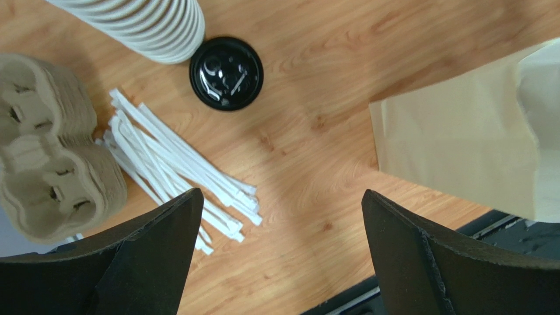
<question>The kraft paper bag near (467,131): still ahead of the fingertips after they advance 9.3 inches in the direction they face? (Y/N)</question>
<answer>N</answer>
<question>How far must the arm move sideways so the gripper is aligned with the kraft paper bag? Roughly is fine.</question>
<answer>For the kraft paper bag: 6 inches right.</answer>
